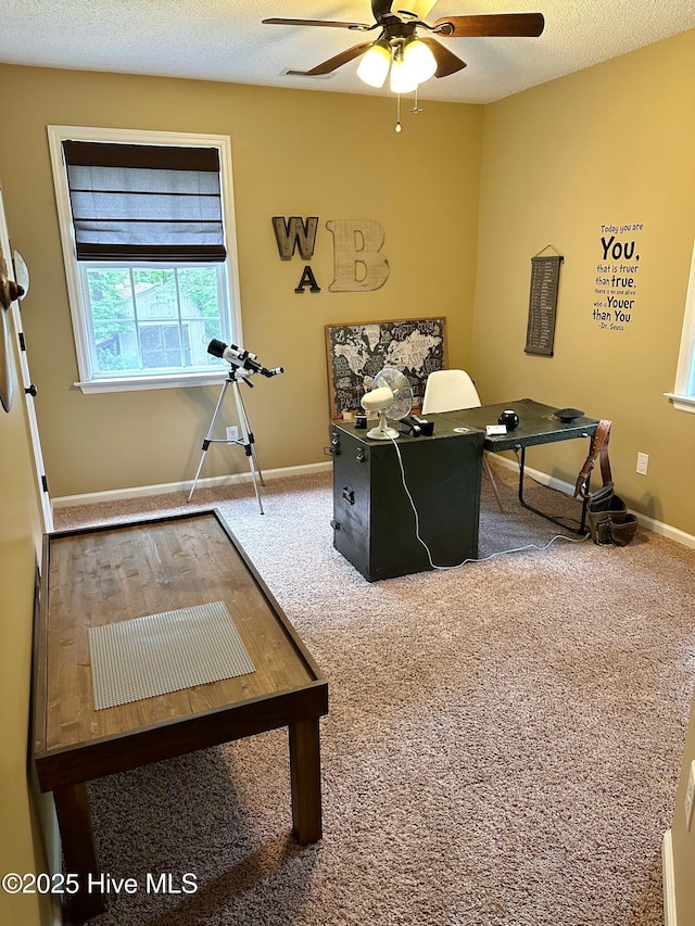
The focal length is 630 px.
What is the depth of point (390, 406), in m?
3.096
